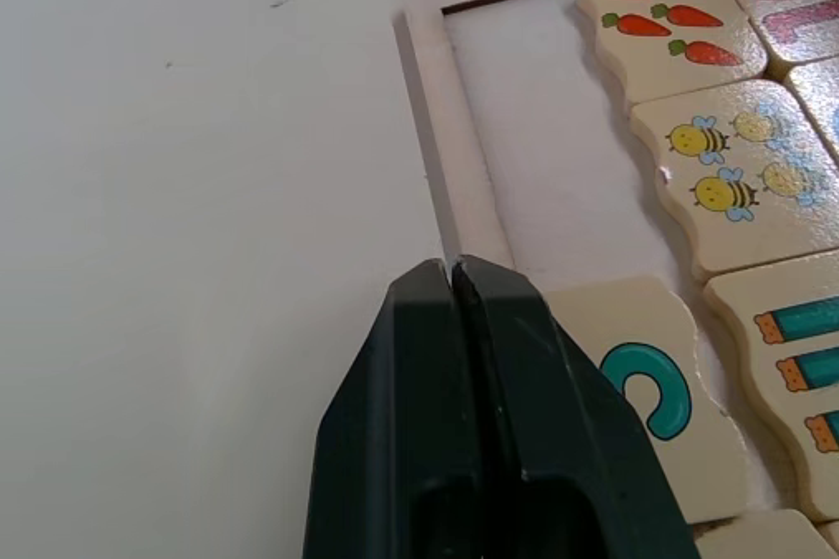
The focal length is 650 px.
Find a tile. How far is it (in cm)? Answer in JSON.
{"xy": [747, 177], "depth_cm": 11.0}
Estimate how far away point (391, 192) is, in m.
0.125
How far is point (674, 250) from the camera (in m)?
0.107
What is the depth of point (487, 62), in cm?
13.8
